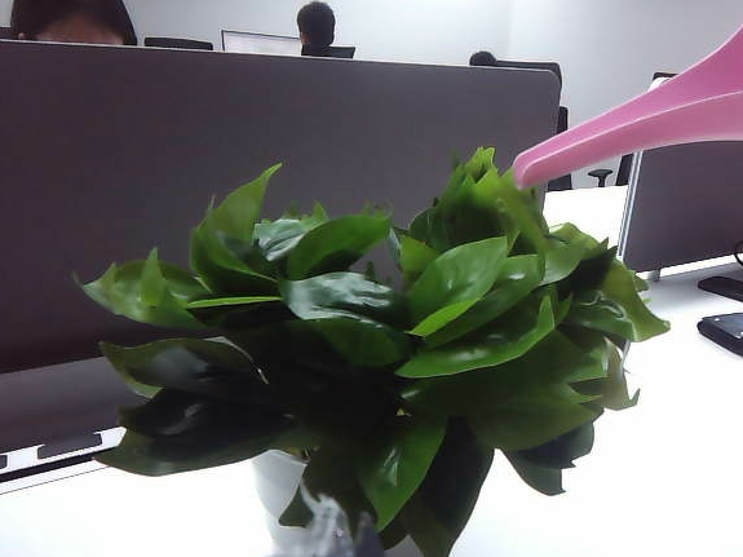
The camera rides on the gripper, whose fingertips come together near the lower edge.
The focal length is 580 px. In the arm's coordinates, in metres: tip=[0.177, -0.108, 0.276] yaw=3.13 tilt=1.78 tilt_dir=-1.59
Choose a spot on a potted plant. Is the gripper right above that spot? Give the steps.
Potted plant: pixel (407, 339)
Where the gripper would land: below the image
Offset right in the image: about 0.010 m
Offset up in the image: about 0.154 m
Image right, in the arm's axes = (cos(yaw), sin(yaw)) = (cos(3.13), sin(3.13)) = (-1.000, 0.012)
Image up, in the arm's axes = (-sin(yaw), cos(yaw)) = (-0.012, -1.000)
Move = offset right * image right + offset up * image up = 0.010 * (-1.000, 0.012) + 0.154 * (-0.012, -1.000) = (-0.012, -0.154) m
Target = tip + move = (0.177, -0.108) + (-0.012, -0.154) = (0.165, -0.262) m
Distance to move = sqrt((-0.012)^2 + (-0.154)^2) = 0.154 m
Lined up (within 0.02 m)? 0.154 >= 0.02, so no
